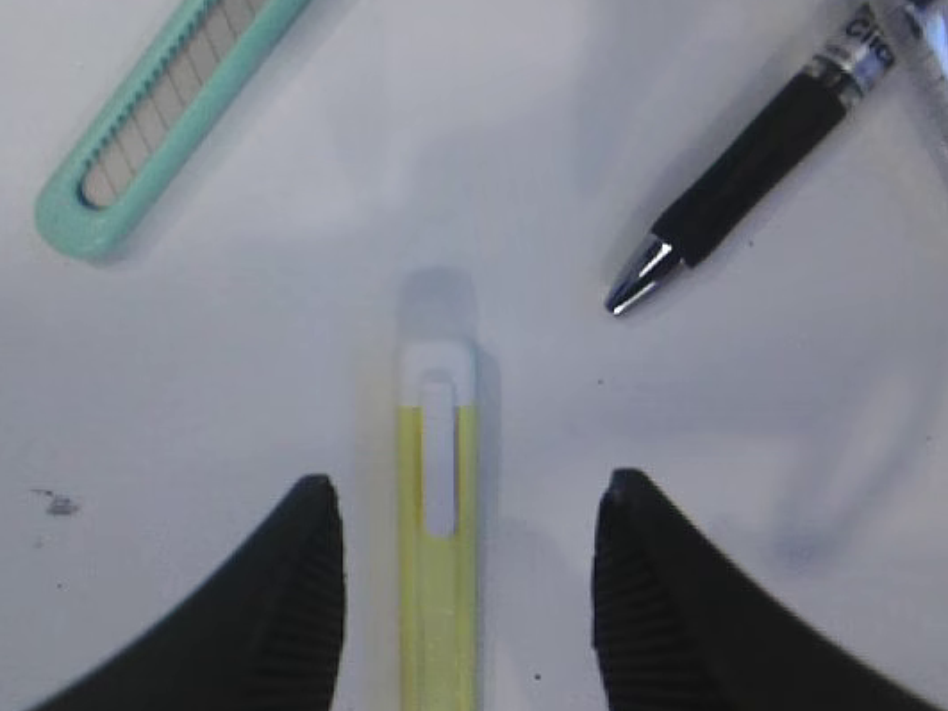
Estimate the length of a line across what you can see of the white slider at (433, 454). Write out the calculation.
Actual size ≈ 3.6 cm
Edges: (427, 530), (442, 341)
Size in pixels = √((442 − 427)² + (530 − 341)²) = 190 px
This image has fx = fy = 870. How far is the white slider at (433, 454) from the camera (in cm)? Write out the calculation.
Distance = focal length × actual size ÷ size in pixels = 870 × 3.6 ÷ 190 = 16.5 cm
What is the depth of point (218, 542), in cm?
17.5
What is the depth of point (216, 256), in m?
0.165
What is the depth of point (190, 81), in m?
0.153
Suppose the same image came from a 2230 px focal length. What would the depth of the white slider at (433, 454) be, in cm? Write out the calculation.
Distance = focal length × actual size ÷ size in pixels = 2230 × 3.6 ÷ 190 = 42.3 cm
